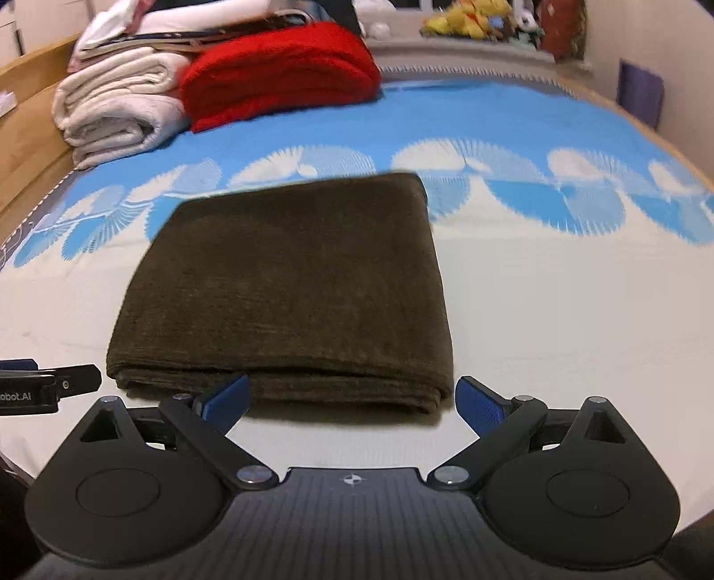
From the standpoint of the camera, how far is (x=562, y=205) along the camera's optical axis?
423 millimetres

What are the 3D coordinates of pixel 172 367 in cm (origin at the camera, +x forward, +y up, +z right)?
(25.2, -5.5, -15.5)

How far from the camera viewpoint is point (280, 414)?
10.35 inches

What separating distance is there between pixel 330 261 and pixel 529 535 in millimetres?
298

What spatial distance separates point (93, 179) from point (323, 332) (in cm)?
106.0

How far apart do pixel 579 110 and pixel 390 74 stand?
687 mm

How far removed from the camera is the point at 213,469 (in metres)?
0.06

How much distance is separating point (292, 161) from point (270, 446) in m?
0.52

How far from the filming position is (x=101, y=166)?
85.6cm

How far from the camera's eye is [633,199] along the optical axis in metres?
0.42

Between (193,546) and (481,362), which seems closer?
(193,546)

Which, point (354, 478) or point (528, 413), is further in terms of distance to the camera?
point (528, 413)

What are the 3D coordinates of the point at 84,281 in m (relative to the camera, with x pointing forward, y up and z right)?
(0.432, 0.035, -0.459)

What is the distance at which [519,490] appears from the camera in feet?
0.16

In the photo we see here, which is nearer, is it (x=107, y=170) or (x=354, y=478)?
(x=354, y=478)

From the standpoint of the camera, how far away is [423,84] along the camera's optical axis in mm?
901

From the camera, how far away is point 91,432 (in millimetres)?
65

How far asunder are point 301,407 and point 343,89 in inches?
32.63

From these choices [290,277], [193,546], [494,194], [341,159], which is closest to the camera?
[193,546]

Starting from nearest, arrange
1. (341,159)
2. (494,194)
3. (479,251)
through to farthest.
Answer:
(479,251)
(494,194)
(341,159)

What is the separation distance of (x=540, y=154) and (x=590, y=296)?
1.243 ft

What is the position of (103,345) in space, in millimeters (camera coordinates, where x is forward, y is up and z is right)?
(331, -54, -313)

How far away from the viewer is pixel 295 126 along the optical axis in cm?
73.9
